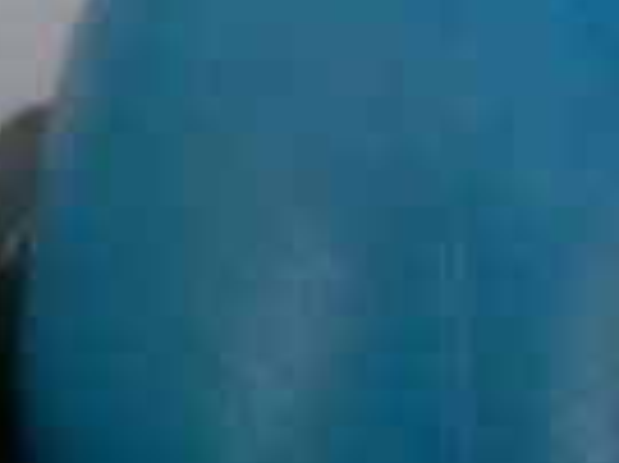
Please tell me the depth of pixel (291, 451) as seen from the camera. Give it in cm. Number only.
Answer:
6.4
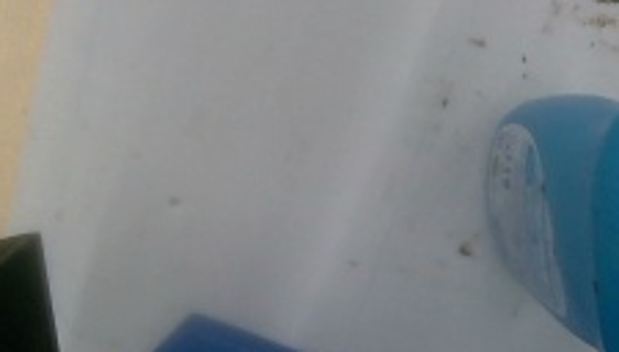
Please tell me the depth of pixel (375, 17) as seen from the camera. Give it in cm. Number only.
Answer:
30.3
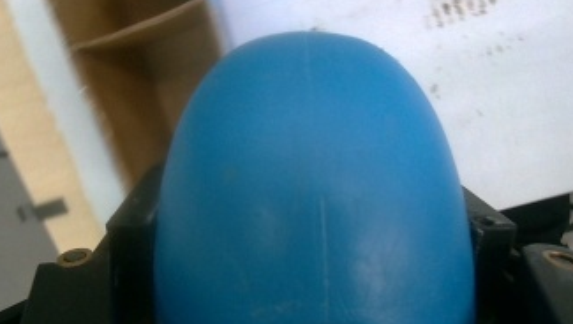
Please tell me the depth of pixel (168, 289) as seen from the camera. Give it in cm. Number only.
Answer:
6.8
